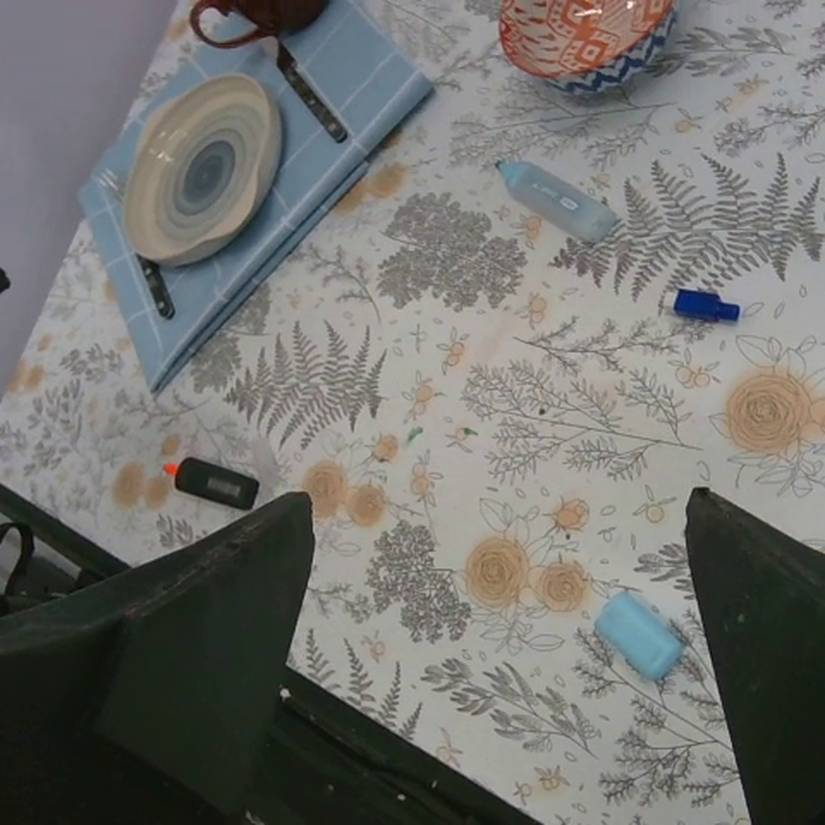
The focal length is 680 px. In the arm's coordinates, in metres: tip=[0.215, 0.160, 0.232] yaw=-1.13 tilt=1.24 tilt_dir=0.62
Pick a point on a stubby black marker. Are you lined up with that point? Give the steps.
Stubby black marker: pixel (201, 480)
Going straight down, the gripper lands at: (708, 585)
Error right in the picture ≈ -0.355 m
Error up in the picture ≈ 0.088 m
Picture right, in the arm's axes = (cos(yaw), sin(yaw)) = (cos(-1.13), sin(-1.13)) = (0.427, -0.904)
Picture up, in the arm's axes = (-sin(yaw), cos(yaw)) = (0.904, 0.427)
Move = error right · picture right + error up · picture up = -0.355 · (0.427, -0.904) + 0.088 · (0.904, 0.427) = (-0.072, 0.358) m
Goal = tip + move = (0.215, 0.160) + (-0.072, 0.358) = (0.143, 0.518) m
Length of the move = √((-0.072)² + 0.358²) = 0.365 m
Lined up (within 0.02 m)? 0.365 ≥ 0.02, so no
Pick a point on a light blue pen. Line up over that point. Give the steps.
Light blue pen: pixel (533, 188)
Going straight down, the gripper lands at: (708, 585)
Error right in the picture ≈ -0.082 m
Error up in the picture ≈ 0.249 m
Picture right, in the arm's axes = (cos(yaw), sin(yaw)) = (cos(-1.13), sin(-1.13)) = (0.427, -0.904)
Picture up, in the arm's axes = (-sin(yaw), cos(yaw)) = (0.904, 0.427)
Move = error right · picture right + error up · picture up = -0.082 · (0.427, -0.904) + 0.249 · (0.904, 0.427) = (0.190, 0.180) m
Goal = tip + move = (0.215, 0.160) + (0.190, 0.180) = (0.405, 0.340) m
Length of the move = √(0.190² + 0.180²) = 0.262 m
Already lined up (within 0.02 m)? 0.262 ≥ 0.02, so no
